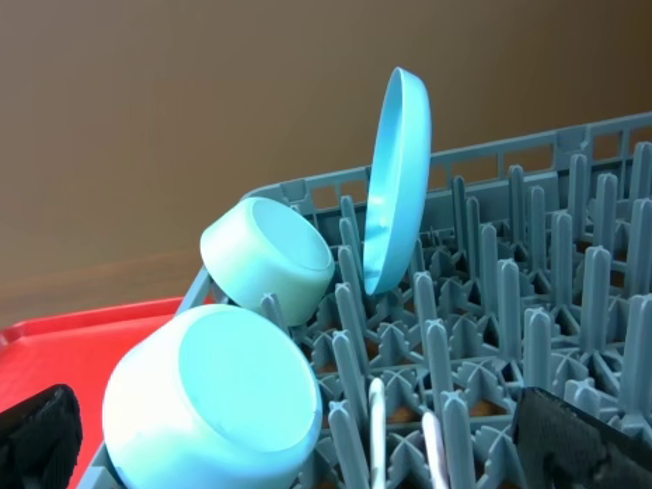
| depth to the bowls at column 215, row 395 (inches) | 8 |
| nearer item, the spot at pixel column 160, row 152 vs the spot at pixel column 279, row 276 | spot at pixel column 279, row 276 |
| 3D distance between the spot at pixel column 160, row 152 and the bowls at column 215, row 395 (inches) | 18 |
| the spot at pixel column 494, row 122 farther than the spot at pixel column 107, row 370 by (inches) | 6 |
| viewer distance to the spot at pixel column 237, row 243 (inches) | 13 |
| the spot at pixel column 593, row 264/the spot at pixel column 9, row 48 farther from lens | spot at pixel column 9, row 48 |
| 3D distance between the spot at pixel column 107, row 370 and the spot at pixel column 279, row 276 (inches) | 9 |
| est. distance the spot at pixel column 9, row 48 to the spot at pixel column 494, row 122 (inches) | 24 |
